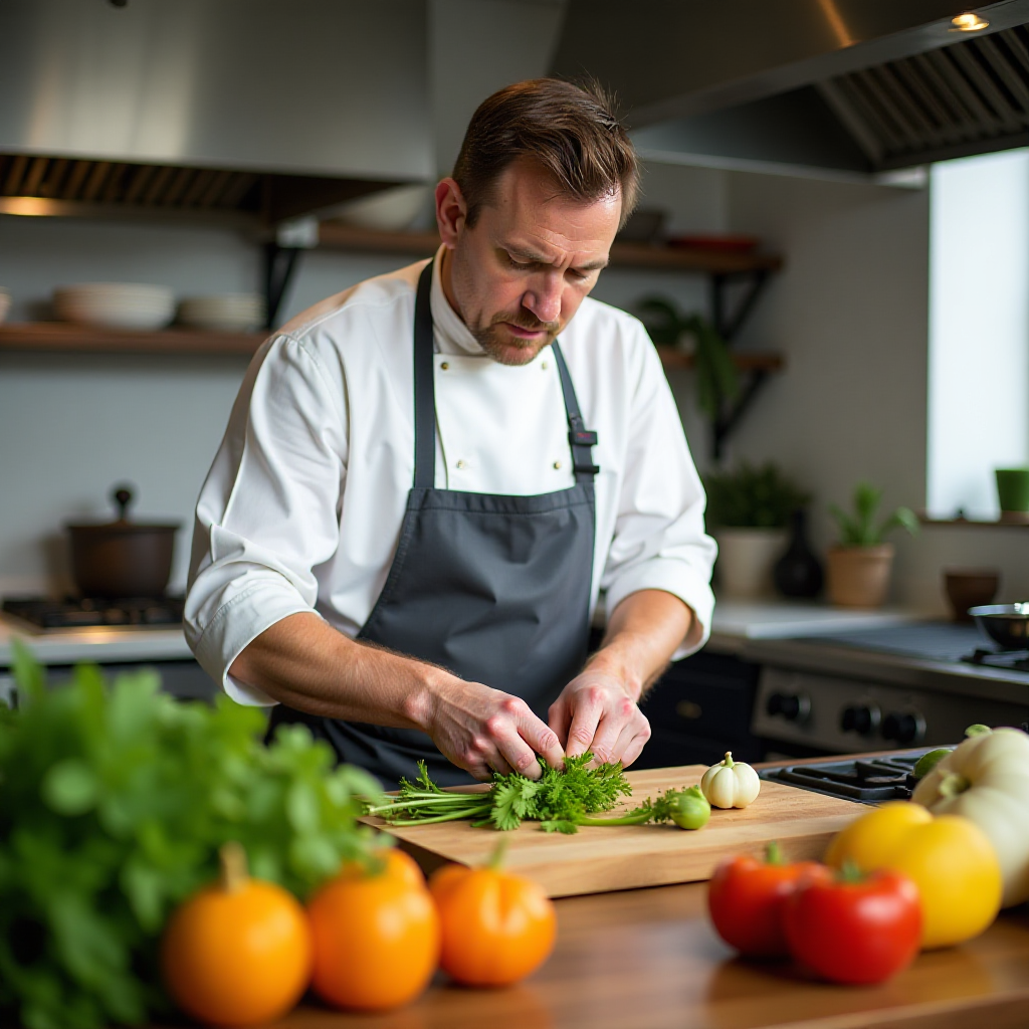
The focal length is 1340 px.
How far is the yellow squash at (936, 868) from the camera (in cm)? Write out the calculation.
Opposite edges: (862, 815), (988, 926)
True span ≈ 13.2 cm
Apparent span = sqrt((988 - 862)^2 + (926 - 815)^2) = 168 px
Distance = focal length * true span / apparent span = 1340 * 13.2 / 168 = 105.3 cm
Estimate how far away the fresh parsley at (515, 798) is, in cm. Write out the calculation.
Opposite edges: (367, 808), (618, 798)
True span ≈ 26.3 cm
Apparent span = sqrt((618 - 367)^2 + (808 - 798)^2) = 251 px
Distance = focal length * true span / apparent span = 1340 * 26.3 / 251 = 140.4 cm
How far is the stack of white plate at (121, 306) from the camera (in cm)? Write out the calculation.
Opposite edges: (53, 306), (175, 306)
True span ≈ 29.3 cm
Apparent span = 175 - 53 = 122 px
Distance = focal length * true span / apparent span = 1340 * 29.3 / 122 = 321.8 cm
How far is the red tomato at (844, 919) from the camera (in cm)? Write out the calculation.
Opposite edges: (784, 925), (922, 925)
True span ≈ 9.7 cm
Apparent span = 922 - 784 = 138 px
Distance = focal length * true span / apparent span = 1340 * 9.7 / 138 = 94.2 cm
